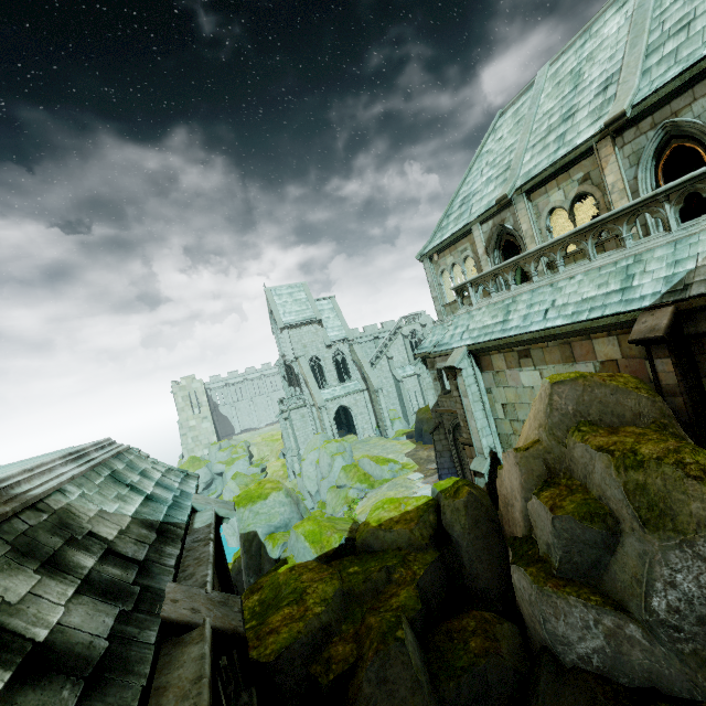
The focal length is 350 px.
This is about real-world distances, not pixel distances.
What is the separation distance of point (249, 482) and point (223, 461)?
15566mm

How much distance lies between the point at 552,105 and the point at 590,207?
12566mm

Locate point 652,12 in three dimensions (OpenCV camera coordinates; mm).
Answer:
(9432, -10718, 11117)

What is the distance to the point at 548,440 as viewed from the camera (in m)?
8.36

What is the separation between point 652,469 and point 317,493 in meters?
32.9

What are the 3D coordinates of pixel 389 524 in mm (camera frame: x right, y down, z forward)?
(1121, 5205, 10711)

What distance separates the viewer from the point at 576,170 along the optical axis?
1220 cm

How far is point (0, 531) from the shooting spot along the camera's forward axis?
3.05 metres

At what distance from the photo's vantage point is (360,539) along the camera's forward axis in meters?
10.9

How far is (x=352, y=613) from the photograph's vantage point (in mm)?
8539

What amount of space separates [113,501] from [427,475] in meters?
22.9

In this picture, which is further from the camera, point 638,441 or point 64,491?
point 638,441

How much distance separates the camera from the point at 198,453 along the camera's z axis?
189ft

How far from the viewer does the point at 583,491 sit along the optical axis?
7.24m

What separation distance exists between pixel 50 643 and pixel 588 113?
680 inches

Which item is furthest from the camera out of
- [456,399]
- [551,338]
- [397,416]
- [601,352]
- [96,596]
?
[397,416]

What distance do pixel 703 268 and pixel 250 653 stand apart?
12.3m

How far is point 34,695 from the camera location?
2.07 meters

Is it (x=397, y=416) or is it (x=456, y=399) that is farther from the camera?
(x=397, y=416)

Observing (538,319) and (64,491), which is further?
(538,319)

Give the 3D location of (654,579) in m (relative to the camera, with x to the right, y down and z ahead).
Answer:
(4.89, 3.68, 5.72)

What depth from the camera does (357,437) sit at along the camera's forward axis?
45.0m

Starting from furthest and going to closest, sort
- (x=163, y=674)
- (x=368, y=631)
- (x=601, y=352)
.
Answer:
1. (x=601, y=352)
2. (x=368, y=631)
3. (x=163, y=674)
